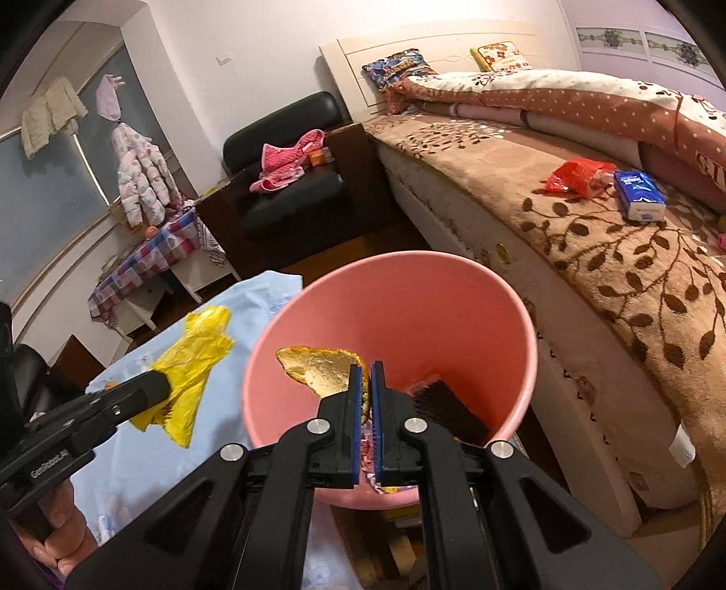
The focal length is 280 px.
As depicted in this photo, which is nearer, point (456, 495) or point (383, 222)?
point (456, 495)

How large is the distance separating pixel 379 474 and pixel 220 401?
25.4cm

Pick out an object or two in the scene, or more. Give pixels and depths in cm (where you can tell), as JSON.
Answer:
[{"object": "pink bin", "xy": [499, 290], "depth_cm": 19.7}, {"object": "bed", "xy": [612, 253]}]

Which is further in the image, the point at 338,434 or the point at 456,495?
the point at 338,434

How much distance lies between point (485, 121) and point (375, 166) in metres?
0.631

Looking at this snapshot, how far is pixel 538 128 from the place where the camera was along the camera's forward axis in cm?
44.7

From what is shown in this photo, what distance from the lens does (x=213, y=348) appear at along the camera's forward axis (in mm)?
146

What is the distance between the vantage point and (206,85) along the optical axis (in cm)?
126.1

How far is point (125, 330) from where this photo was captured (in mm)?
1588

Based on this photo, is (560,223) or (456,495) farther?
(560,223)

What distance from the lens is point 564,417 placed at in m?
0.329

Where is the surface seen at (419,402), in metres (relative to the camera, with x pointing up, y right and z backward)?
(-0.126, 0.067, -0.322)

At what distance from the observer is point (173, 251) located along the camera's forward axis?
1.281 m

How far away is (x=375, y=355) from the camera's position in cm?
33.0

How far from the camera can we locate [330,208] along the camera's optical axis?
127.2 centimetres

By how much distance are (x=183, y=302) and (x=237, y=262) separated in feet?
2.380

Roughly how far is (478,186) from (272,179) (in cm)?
122.0

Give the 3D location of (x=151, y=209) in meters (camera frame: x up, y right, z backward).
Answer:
(0.559, -1.319, -1.297)
